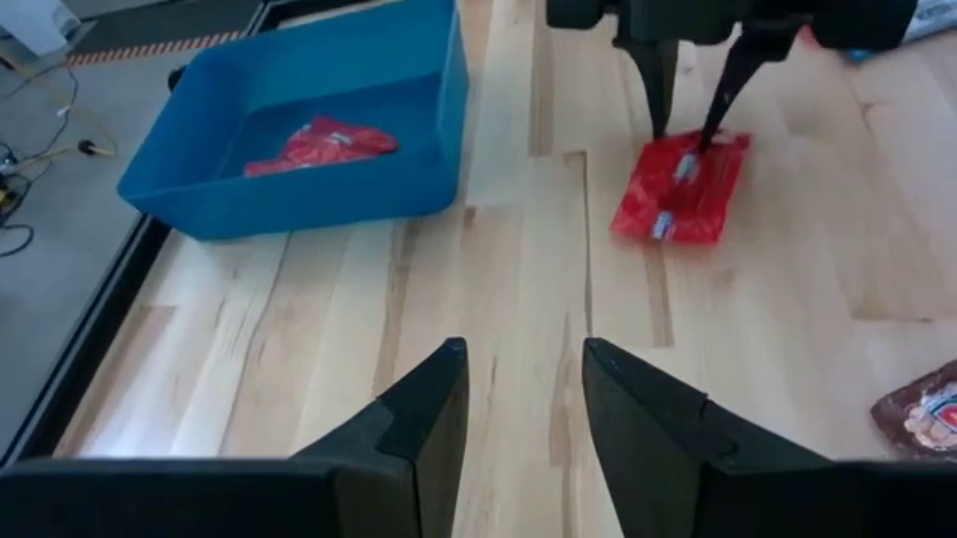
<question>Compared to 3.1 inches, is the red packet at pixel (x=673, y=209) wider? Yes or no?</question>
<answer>No</answer>
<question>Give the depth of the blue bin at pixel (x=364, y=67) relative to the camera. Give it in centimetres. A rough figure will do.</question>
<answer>It's 45 centimetres away.</answer>
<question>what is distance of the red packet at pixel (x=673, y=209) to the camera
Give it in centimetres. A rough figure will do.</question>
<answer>The depth is 30 centimetres.</answer>
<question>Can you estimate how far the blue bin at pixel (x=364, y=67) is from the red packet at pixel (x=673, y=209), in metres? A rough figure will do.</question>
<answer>I get 0.31 metres.</answer>
